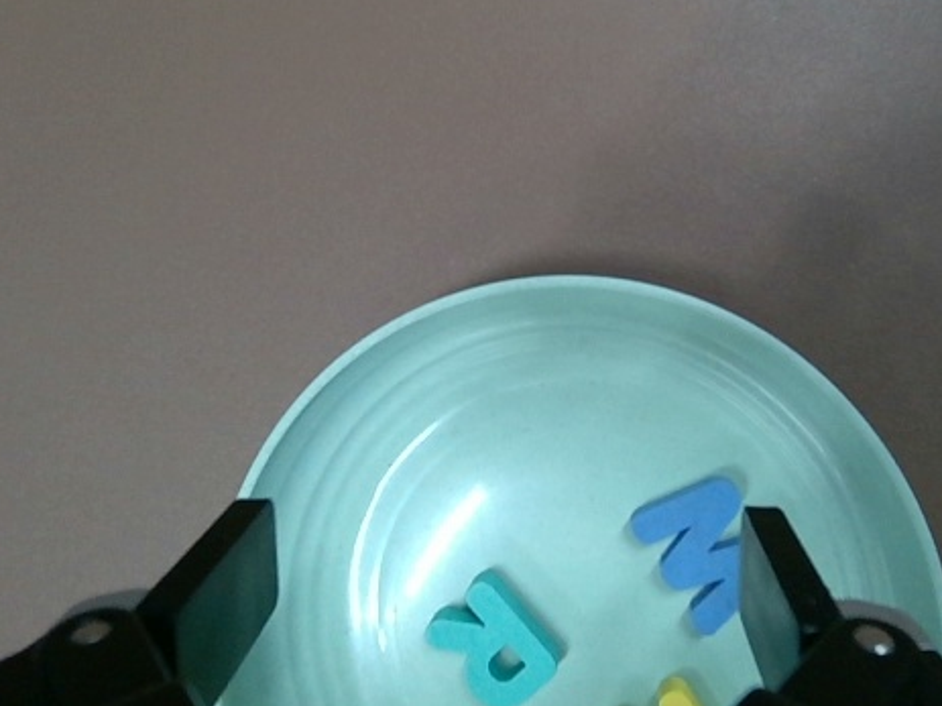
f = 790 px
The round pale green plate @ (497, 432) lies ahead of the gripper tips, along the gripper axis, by 7 centimeters.
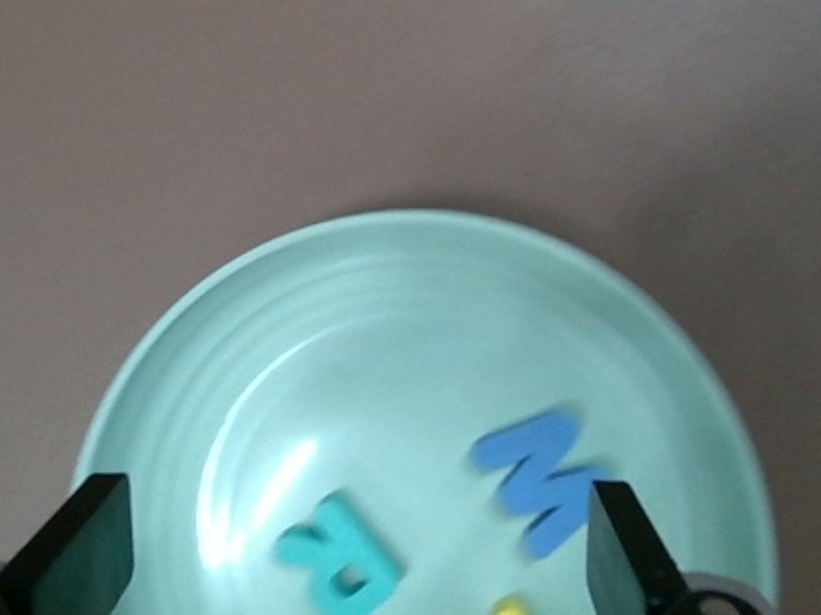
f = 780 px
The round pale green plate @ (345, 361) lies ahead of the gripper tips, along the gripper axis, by 8 centimeters.
